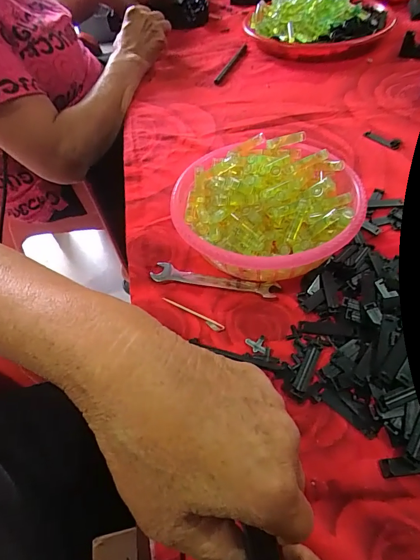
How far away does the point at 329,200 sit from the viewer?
1.090 ft

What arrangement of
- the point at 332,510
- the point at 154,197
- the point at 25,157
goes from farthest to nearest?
the point at 25,157
the point at 154,197
the point at 332,510

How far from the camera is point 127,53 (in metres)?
0.58

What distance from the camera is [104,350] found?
14.9 cm

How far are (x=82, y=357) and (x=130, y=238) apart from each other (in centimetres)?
23.9

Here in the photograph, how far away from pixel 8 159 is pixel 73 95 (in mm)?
140

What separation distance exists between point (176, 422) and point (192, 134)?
42.0cm

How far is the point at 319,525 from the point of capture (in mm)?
217

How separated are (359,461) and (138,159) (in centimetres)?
39.9

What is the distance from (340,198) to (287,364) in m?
0.16

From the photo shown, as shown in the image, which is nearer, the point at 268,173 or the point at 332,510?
the point at 332,510

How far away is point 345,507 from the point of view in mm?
222

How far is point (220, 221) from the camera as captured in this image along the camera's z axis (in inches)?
13.03

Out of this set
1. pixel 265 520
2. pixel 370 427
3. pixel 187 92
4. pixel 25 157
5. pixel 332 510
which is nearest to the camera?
pixel 265 520

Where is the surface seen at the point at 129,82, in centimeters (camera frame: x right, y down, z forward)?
(-12.3, -30.2, 56.1)

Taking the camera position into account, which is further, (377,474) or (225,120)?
(225,120)

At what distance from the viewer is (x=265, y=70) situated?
0.59m

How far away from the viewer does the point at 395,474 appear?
0.23 meters

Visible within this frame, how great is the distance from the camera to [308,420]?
256 mm

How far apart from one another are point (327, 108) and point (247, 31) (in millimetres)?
277

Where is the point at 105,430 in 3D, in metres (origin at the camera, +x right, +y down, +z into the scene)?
(-0.041, 0.060, 0.145)

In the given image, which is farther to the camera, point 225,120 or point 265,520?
point 225,120

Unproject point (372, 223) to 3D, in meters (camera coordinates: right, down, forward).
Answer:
(0.161, -0.056, 0.364)
